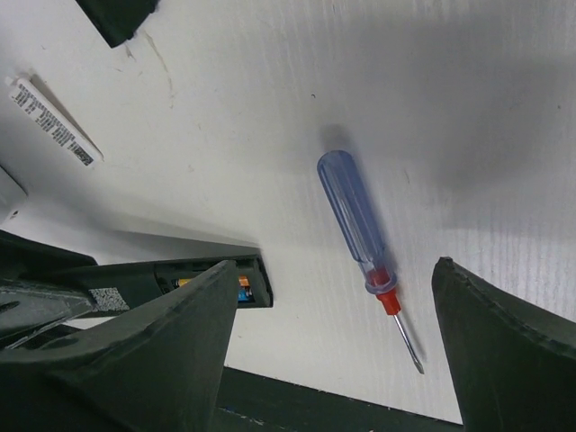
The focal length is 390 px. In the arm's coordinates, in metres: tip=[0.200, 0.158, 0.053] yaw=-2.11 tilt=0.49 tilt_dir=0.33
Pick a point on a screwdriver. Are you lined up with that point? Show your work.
Screwdriver: pixel (342, 184)
Going straight down, the gripper lands at: (361, 226)
Offset right in the picture ≈ -0.009 m
Offset up in the picture ≈ 0.019 m
Picture right, in the arm's axes = (cos(yaw), sin(yaw)) = (cos(-2.11), sin(-2.11)) = (-0.513, -0.858)
Picture up, in the arm's axes = (-sin(yaw), cos(yaw)) = (0.858, -0.513)
Move = offset right · picture right + offset up · picture up = -0.009 · (-0.513, -0.858) + 0.019 · (0.858, -0.513) = (0.021, -0.002) m
Target = tip + move = (0.200, 0.158) + (0.021, -0.002) = (0.221, 0.156) m
Length of the move = √(0.021² + (-0.002)²) = 0.021 m
Lined up (within 0.02 m)? 0.021 ≥ 0.02, so no
